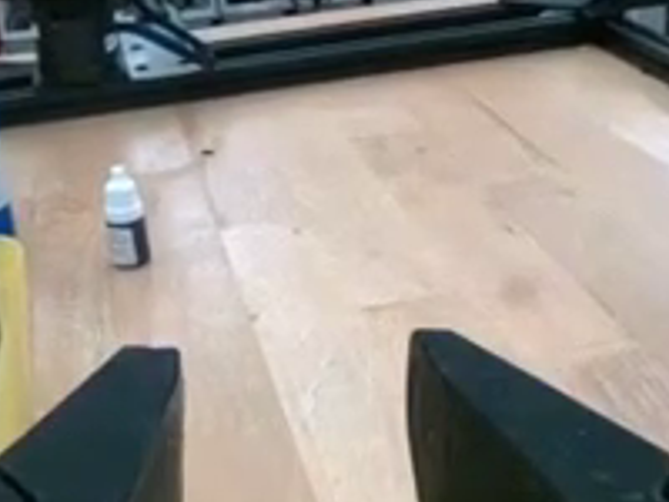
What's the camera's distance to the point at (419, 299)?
Its depth is about 47.5 cm.
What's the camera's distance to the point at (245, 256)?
Its depth is about 51.8 cm.
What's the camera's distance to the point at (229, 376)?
Its depth is about 42.6 cm.
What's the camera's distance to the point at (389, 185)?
Its depth is about 58.7 cm.
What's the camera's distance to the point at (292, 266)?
Its depth is about 50.9 cm.
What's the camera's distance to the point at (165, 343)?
Its depth is about 45.1 cm.
